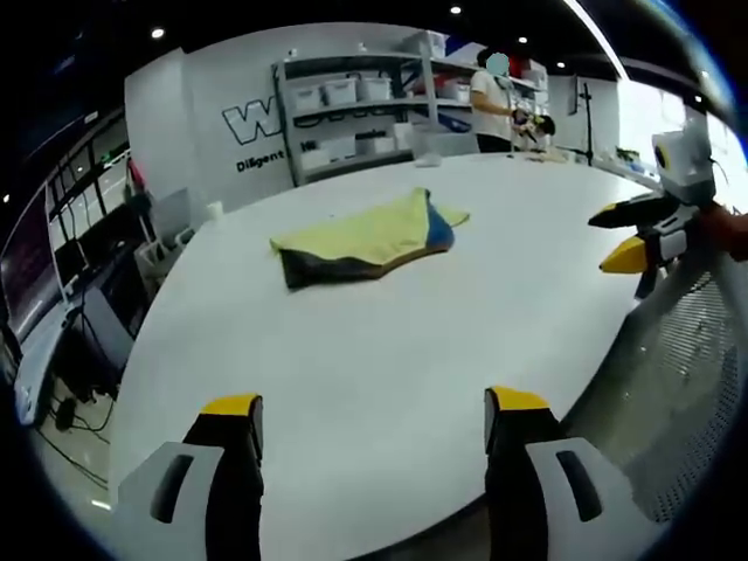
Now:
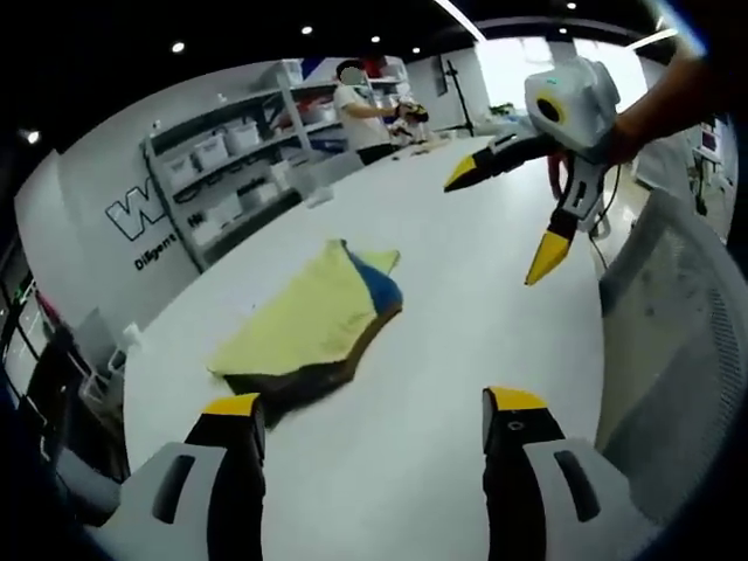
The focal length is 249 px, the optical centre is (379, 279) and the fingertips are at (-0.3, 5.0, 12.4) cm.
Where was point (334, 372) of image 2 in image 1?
[368, 269]
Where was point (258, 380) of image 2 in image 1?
[306, 257]
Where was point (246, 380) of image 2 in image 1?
[296, 255]
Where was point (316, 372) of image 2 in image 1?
[354, 264]
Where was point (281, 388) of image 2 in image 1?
[319, 264]
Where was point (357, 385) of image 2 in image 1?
[383, 285]
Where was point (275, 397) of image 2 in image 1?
[311, 270]
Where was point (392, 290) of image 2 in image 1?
[447, 235]
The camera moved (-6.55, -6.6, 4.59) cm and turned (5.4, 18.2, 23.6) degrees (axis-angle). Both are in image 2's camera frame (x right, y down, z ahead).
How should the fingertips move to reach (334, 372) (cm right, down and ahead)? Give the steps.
Same point in image 1: (368, 269)
Lens distortion: too large to triangulate
Estimated depth ~ 28.2 cm
Right of the camera ~ -5.4 cm
Down from the camera ~ 11.1 cm
From the fingertips = (right, down, depth) - fingertips = (-5.4, 11.1, 28.2) - (-0.3, 5.0, 12.4) = (-5.1, 6.1, 15.8) cm
Would the fingertips close on that exact spot? no
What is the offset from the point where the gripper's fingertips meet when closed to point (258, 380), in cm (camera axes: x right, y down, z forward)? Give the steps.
Same point in image 1: (306, 257)
Lens distortion: too large to triangulate
Estimated depth ~ 29.1 cm
Right of the camera ~ -16.4 cm
Down from the camera ~ 13.7 cm
From the fingertips = (right, down, depth) - fingertips = (-16.4, 13.7, 29.1) - (-0.3, 5.0, 12.4) = (-16.1, 8.7, 16.7) cm
Would the fingertips close on that exact spot? no
